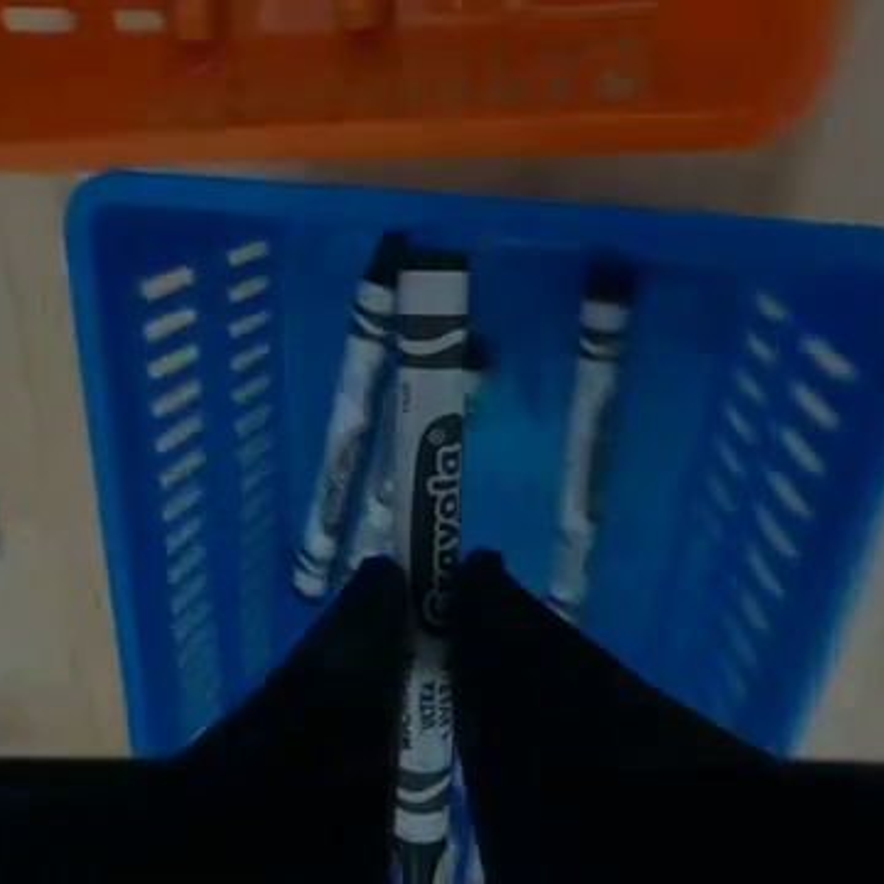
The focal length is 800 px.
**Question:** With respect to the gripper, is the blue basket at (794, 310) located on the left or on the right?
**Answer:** Should be right.

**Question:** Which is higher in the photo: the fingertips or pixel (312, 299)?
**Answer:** Pixel (312, 299) is higher in the photo.

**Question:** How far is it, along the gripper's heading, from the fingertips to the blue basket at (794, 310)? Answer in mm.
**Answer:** Approx. 25 millimeters.

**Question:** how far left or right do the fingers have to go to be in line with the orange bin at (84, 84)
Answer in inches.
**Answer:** 2.0 inches to the left to line up with the orange bin at (84, 84).

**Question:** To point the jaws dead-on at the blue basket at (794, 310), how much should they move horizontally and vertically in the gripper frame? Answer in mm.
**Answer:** The sideways and vertical offset from the gripper's axis to the blue basket at (794, 310) is 57 millimeters to the right and 32 millimeters up.

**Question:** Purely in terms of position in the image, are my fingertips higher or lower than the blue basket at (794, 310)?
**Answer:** The fingertips are lower in the image.

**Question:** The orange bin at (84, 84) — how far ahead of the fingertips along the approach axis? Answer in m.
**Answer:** That'd be 0.039 meters.

